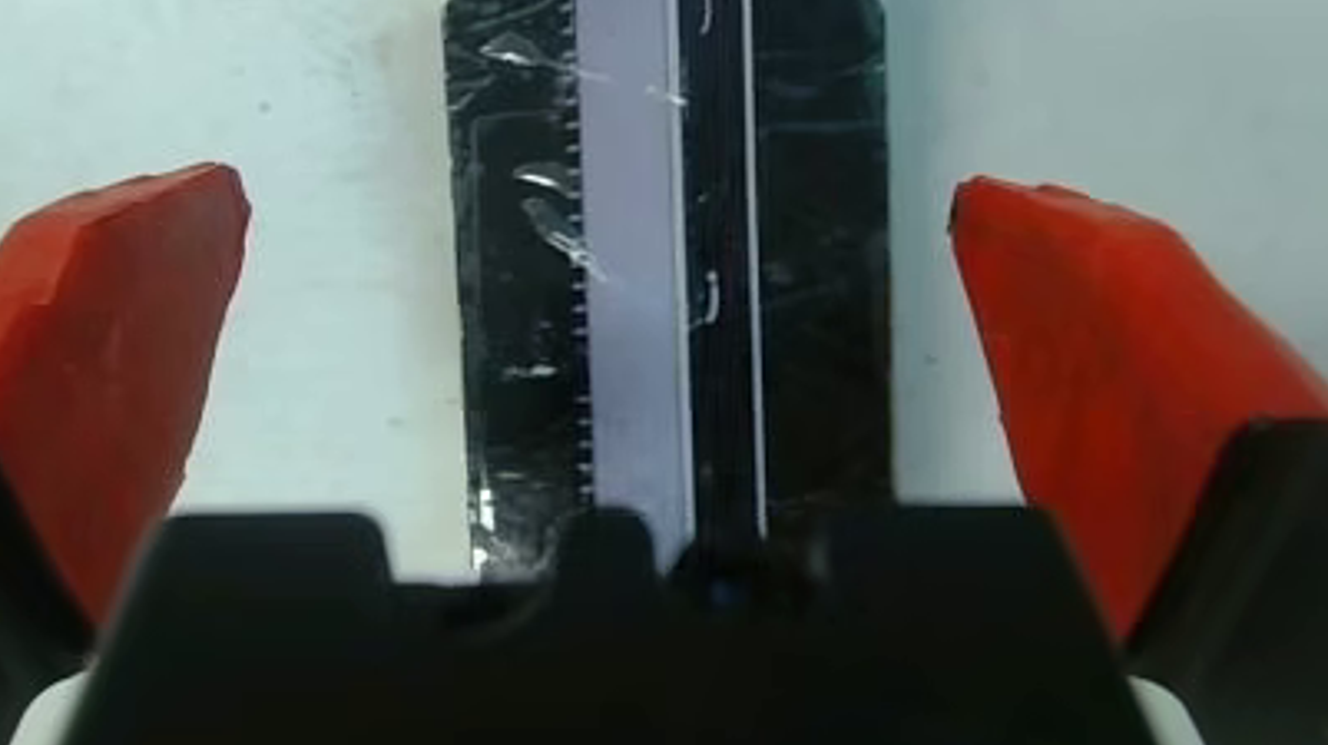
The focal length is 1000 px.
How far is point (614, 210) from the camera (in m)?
0.13
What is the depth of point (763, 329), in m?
0.12
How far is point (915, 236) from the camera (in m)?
0.15
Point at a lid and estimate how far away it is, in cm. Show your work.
Position in the image: (766, 54)
Edge pixels: (454, 206), (890, 183)
Span in the image = √((890 − 454)² + (206 − 183)²) = 437 px
Physical span ≈ 5.5 cm
Depth = focal length × physical span / span in the image = 1000 × 5.5 / 437 = 12.6 cm
